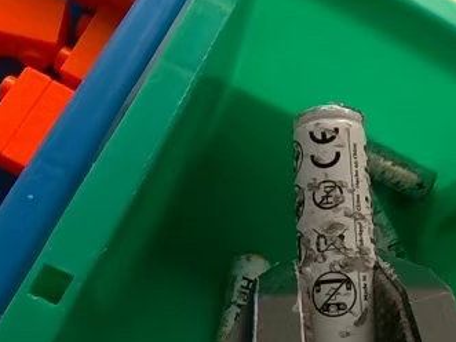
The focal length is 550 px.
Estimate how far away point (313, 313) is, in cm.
9.6
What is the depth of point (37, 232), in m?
0.12
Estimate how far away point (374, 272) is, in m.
0.10
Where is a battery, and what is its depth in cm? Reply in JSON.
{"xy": [332, 186], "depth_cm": 11.0}
